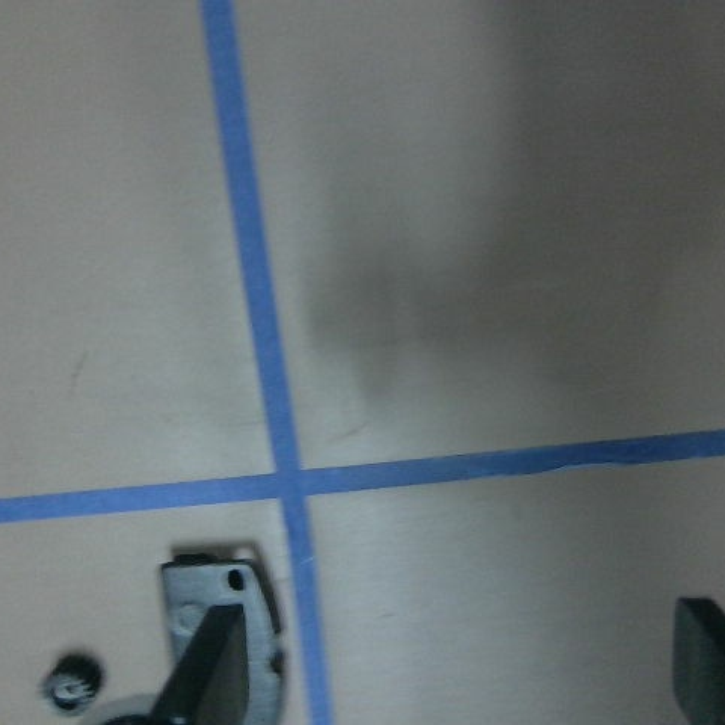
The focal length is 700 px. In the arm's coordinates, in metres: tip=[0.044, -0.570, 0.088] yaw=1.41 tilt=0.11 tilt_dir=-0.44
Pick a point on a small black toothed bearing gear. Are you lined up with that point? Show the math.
Small black toothed bearing gear: pixel (73, 683)
Where the gripper would land: (445, 463)
Gap right in the image ~ -0.147 m
Gap up in the image ~ -0.089 m
Image right, in the arm's axes = (cos(yaw), sin(yaw)) = (cos(1.41), sin(1.41)) = (0.160, 0.987)
Image up, in the arm's axes = (-sin(yaw), cos(yaw)) = (-0.987, 0.160)
Move = gap right * image right + gap up * image up = -0.147 * (0.160, 0.987) + (-0.089) * (-0.987, 0.160) = (0.064, -0.159) m
Target = tip + move = (0.044, -0.570) + (0.064, -0.159) = (0.108, -0.729) m
Length of the move = sqrt(0.064**2 + (-0.159)**2) = 0.171 m
Lined up (within 0.02 m)? 0.171 >= 0.02, so no
